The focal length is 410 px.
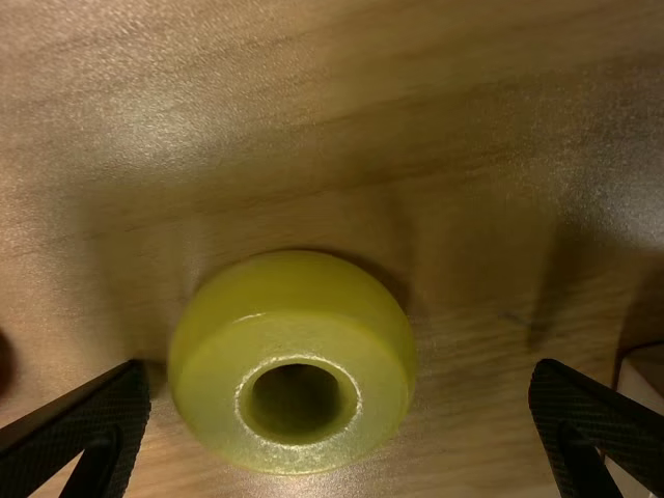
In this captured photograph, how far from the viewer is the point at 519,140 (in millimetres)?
75

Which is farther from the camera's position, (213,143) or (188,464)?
(188,464)

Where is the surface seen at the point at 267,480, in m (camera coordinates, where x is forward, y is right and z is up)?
(0.115, -0.019, -0.067)

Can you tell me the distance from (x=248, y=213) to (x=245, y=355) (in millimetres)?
26

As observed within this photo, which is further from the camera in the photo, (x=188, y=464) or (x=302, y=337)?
(x=188, y=464)

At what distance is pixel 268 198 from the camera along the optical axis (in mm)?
76

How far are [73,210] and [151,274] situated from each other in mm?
18

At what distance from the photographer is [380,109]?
7.0 cm

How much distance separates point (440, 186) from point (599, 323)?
0.06m

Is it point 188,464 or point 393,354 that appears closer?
point 393,354

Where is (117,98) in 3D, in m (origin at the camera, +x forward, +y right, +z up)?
(0.066, -0.036, 0.025)

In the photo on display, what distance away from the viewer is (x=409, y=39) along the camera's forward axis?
6.5 centimetres

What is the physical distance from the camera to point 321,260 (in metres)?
0.08

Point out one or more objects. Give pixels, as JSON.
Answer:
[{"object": "yellow ring", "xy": [293, 330]}]

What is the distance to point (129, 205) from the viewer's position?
7.5 cm

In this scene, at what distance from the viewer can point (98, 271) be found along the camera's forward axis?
0.08 metres

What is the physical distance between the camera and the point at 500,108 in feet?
0.23

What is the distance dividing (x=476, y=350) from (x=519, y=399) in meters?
0.02
